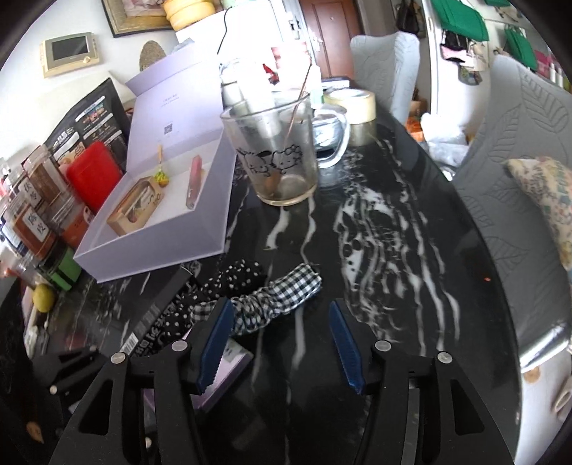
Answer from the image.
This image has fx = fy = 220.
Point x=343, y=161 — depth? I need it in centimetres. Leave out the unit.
27
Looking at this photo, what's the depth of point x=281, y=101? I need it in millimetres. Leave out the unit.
194
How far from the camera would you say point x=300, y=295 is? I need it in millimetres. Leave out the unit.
151
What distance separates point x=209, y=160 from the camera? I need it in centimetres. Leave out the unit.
35
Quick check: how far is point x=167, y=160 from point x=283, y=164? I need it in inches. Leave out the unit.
11
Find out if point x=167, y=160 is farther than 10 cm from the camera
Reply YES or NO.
YES
